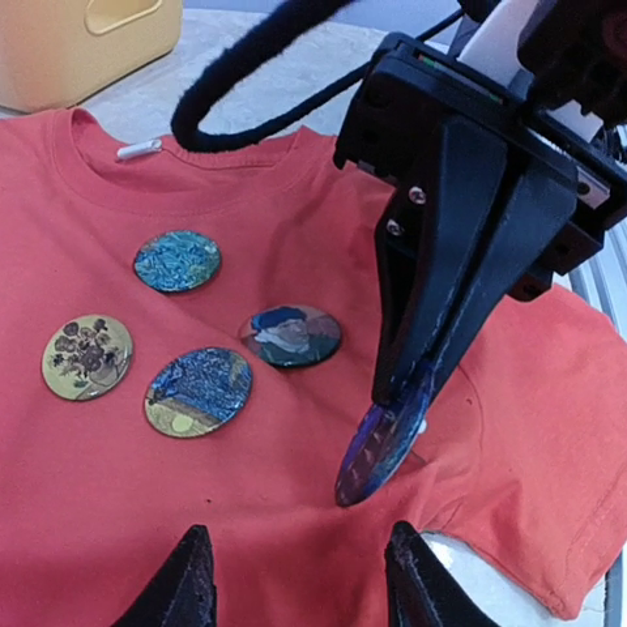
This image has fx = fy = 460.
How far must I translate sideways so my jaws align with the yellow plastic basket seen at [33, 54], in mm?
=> Left by 187 mm.
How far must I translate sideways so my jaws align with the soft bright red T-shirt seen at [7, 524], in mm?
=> Left by 114 mm.
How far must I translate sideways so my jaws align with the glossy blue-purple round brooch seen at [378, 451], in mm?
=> Right by 20 mm.
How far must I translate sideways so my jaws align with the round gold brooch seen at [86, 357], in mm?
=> Left by 91 mm.
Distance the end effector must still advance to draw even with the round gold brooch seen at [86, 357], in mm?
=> ~99 mm.
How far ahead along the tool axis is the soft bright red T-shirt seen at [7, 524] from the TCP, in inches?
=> ~1.2 in.
